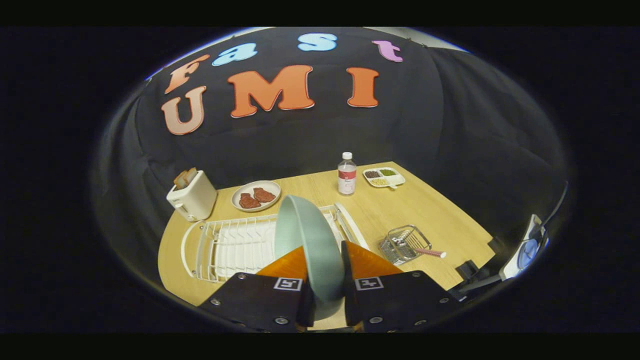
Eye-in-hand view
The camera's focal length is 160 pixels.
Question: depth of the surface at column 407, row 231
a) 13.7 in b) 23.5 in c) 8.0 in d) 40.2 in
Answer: a) 13.7 in

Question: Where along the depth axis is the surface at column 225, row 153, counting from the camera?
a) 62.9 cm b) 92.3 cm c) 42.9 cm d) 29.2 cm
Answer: a) 62.9 cm

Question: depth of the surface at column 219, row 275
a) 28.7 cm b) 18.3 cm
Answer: a) 28.7 cm

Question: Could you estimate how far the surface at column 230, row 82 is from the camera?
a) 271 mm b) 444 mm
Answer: b) 444 mm

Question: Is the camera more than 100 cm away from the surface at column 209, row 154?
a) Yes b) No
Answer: b) No

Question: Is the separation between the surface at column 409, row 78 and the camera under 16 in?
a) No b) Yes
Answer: a) No

